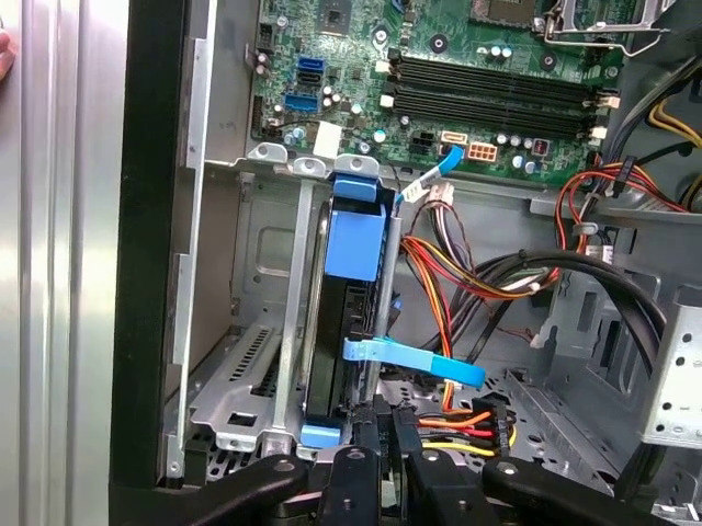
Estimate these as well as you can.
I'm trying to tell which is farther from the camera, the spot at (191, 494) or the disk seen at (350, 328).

The disk seen at (350, 328) is the farther one.

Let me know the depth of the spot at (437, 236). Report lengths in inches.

It's roughly 12.0 in from the lens.

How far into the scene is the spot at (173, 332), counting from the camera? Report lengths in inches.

Looks like 6.7 in.

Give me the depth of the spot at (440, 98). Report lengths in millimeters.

293 mm, roughly.

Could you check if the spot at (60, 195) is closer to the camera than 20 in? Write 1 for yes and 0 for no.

1

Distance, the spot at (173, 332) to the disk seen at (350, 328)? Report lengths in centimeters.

The distance is about 7.0 cm.

